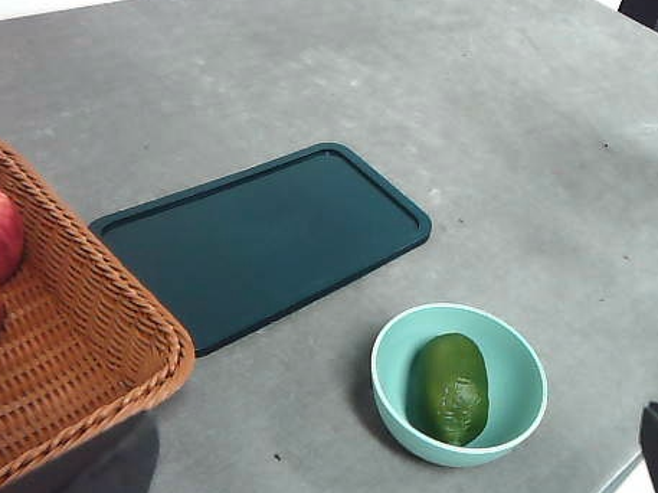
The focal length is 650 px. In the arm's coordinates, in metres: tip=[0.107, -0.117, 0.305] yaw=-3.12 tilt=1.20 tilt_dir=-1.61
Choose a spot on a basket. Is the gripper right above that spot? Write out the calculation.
Basket: at (53, 355)
Where the gripper would land: below the image
Offset right in the image ≈ -0.199 m
Offset up in the image ≈ 0.221 m
Image right, in the arm's axes = (cos(yaw), sin(yaw)) = (cos(-3.12), sin(-3.12)) = (-1.000, -0.022)
Image up, in the arm's axes = (-sin(yaw), cos(yaw)) = (0.022, -1.000)
Move = offset right · image right + offset up · image up = -0.199 · (-1.000, -0.022) + 0.221 · (0.022, -1.000) = (0.204, -0.217) m
New position = tip + move = (0.107, -0.117) + (0.204, -0.217) = (0.311, -0.334) m
Distance to move = √(0.204² + (-0.217)²) = 0.298 m
Lined up (within 0.02 m)? 0.298 ≥ 0.02, so no
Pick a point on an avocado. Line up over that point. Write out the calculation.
Avocado: at (449, 388)
Where the gripper would land: below the image
Offset right in the image ≈ 0.068 m
Offset up in the image ≈ 0.202 m
Image right, in the arm's axes = (cos(yaw), sin(yaw)) = (cos(-3.12), sin(-3.12)) = (-1.000, -0.022)
Image up, in the arm's axes = (-sin(yaw), cos(yaw)) = (0.022, -1.000)
Move = offset right · image right + offset up · image up = 0.068 · (-1.000, -0.022) + 0.202 · (0.022, -1.000) = (-0.064, -0.203) m
New position = tip + move = (0.107, -0.117) + (-0.064, -0.203) = (0.043, -0.320) m
Distance to move = √((-0.064)² + (-0.203)²) = 0.213 m
Lined up before moving (within 0.02 m)? 0.213 ≥ 0.02, so no
